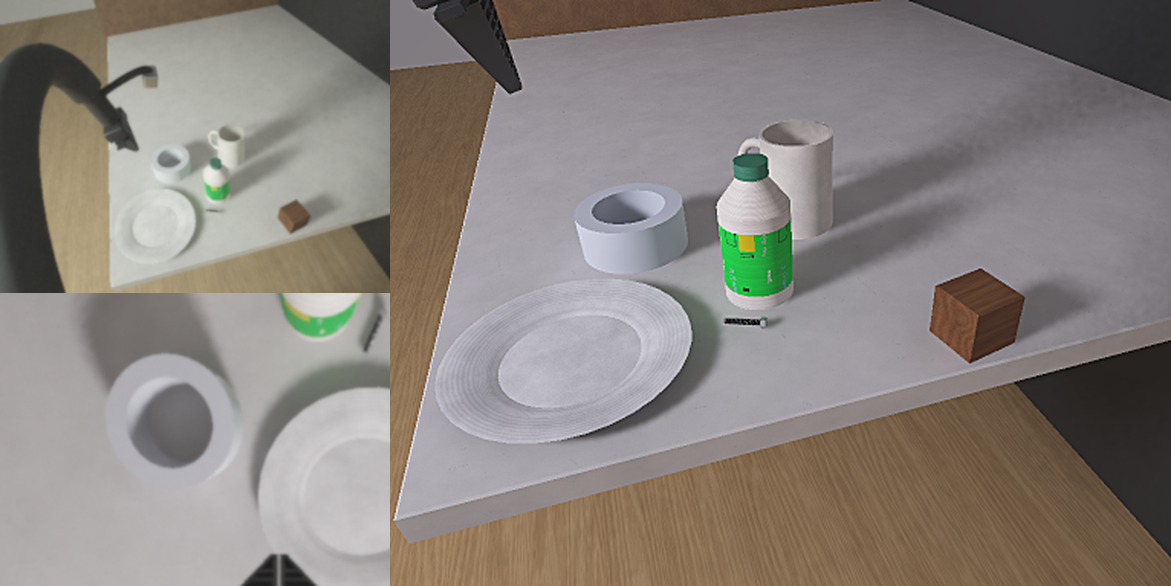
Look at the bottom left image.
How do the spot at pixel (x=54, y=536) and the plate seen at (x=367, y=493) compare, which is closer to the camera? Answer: plate seen at (x=367, y=493)
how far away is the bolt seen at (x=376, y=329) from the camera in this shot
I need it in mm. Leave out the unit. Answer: 328
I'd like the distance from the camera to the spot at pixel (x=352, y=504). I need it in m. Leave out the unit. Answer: 0.339
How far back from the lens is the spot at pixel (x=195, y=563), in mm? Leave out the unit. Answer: 392
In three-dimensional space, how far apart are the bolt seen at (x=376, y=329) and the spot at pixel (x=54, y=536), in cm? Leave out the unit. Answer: 38.5
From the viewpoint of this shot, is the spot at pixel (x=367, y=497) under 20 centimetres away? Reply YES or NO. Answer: NO
